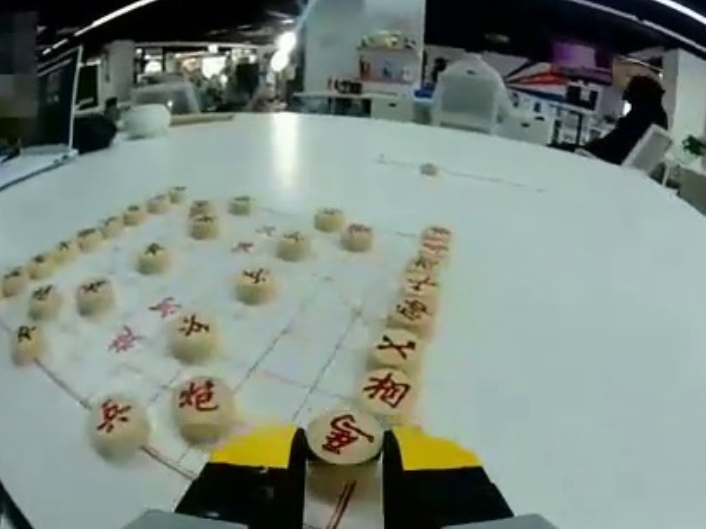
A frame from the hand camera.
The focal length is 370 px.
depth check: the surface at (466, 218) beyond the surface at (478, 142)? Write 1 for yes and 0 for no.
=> 0
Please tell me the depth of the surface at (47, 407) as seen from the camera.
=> 0.121 m.
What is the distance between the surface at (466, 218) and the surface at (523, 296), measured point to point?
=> 0.141 m.
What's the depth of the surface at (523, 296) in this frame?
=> 0.234 m.
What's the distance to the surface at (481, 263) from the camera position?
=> 0.273 m.
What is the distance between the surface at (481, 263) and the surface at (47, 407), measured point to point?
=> 0.299 m.
